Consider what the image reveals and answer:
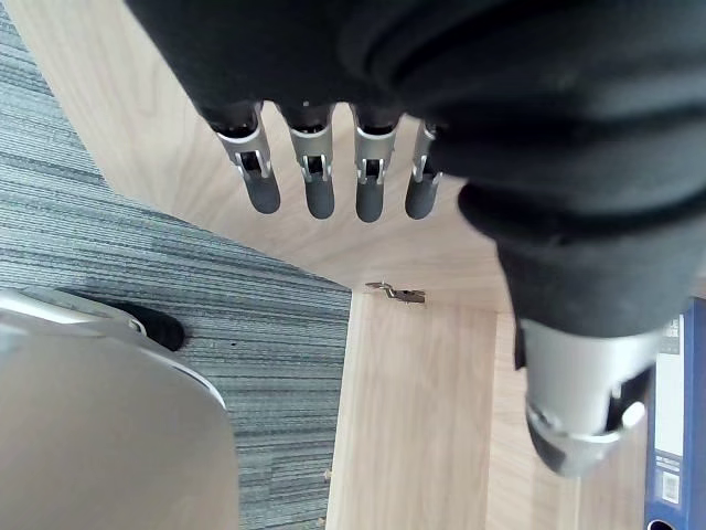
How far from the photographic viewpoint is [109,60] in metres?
0.180

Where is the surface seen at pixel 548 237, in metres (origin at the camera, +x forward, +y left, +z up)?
(0.049, -0.027, 0.005)

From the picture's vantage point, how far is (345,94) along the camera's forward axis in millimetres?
70

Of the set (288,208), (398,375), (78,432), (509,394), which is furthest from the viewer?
(509,394)

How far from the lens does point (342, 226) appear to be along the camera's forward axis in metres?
0.324

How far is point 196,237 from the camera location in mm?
566

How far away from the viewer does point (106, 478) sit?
0.125 meters

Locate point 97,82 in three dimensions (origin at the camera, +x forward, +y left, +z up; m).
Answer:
(0.204, 0.163, 0.118)

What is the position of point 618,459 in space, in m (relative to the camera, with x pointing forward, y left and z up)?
(0.339, -0.257, -0.187)

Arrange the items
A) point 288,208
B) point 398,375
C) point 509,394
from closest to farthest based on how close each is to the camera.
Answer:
point 288,208 → point 398,375 → point 509,394

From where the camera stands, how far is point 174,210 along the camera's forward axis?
46.7 centimetres

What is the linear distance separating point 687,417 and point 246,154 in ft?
1.408

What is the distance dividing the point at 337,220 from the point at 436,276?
0.150 m

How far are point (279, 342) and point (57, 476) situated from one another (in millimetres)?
506

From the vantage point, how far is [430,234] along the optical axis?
28.0 centimetres

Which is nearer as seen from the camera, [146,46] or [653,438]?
[146,46]

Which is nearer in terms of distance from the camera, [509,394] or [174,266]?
[174,266]

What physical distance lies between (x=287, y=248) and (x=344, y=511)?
0.480 meters

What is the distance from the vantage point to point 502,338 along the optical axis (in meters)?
0.756

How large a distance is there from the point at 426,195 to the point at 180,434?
159mm

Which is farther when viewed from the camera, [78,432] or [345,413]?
[345,413]

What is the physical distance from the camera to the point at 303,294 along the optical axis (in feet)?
2.114

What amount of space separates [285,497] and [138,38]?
681 millimetres
